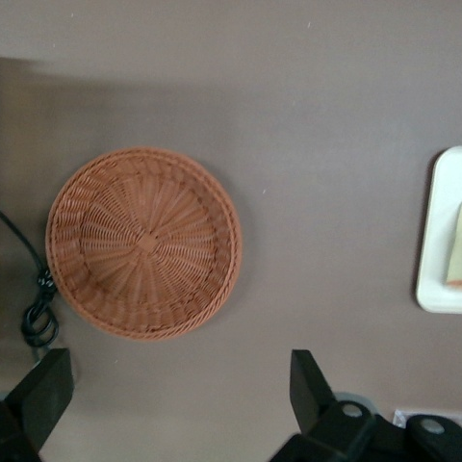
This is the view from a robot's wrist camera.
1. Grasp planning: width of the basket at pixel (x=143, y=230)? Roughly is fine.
Around 29 cm across.
